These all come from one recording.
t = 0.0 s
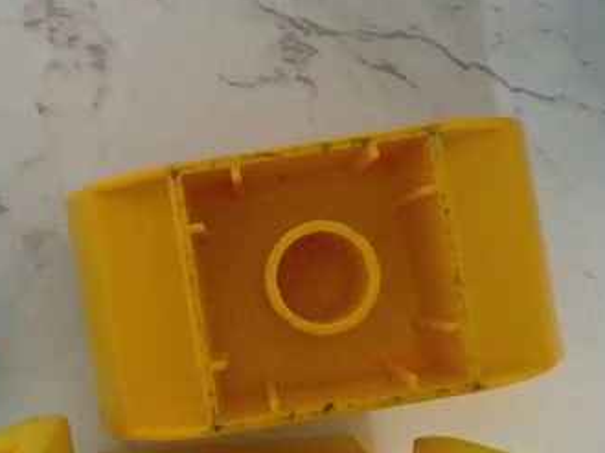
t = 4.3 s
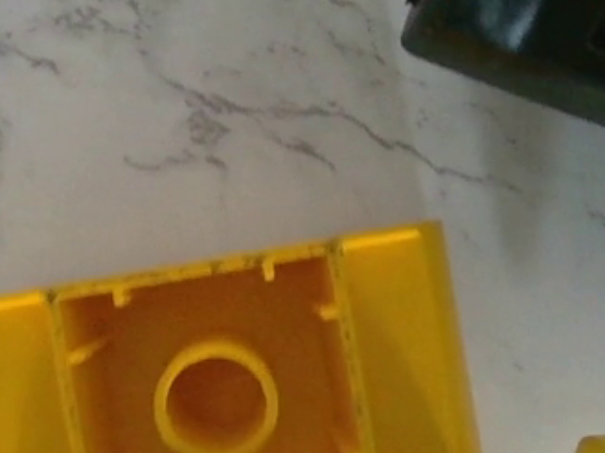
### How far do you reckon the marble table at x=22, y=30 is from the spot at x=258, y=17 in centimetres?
3.3 cm

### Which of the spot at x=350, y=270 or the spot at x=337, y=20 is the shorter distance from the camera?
the spot at x=350, y=270

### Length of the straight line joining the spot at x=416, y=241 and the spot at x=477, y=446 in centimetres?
2.6 cm

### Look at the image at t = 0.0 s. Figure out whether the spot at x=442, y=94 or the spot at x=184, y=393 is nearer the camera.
the spot at x=184, y=393

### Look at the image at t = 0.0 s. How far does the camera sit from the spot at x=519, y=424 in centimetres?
10.7 cm

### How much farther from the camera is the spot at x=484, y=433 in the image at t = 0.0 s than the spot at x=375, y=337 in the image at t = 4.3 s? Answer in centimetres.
2.7 cm

